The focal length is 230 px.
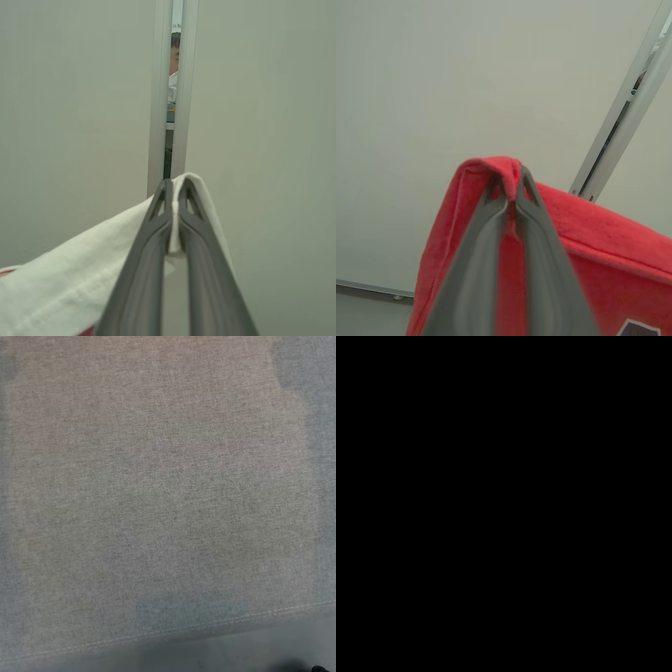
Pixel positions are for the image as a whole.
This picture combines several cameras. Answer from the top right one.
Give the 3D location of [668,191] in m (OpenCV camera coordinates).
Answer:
(0.433, 0.063, 0.590)

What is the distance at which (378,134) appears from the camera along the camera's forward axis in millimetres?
466

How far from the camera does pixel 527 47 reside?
436mm

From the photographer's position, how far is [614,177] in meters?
0.56

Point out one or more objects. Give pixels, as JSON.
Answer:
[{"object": "garment", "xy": [625, 247]}]

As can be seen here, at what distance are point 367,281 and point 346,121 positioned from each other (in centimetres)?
42.7

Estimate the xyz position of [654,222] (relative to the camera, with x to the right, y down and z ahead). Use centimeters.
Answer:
(41.5, 15.1, 62.0)

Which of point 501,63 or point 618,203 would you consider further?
point 618,203

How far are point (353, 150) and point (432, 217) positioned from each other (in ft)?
0.74

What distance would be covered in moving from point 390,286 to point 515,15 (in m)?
0.72

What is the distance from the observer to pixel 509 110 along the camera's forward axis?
0.48 meters

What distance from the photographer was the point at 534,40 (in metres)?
0.43

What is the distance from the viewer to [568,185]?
556mm

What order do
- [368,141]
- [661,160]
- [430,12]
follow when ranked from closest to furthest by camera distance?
[430,12] → [368,141] → [661,160]

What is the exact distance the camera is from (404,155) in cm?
48.8

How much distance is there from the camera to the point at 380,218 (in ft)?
1.76

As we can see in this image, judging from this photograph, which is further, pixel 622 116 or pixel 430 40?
pixel 622 116

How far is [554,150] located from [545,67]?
179 mm
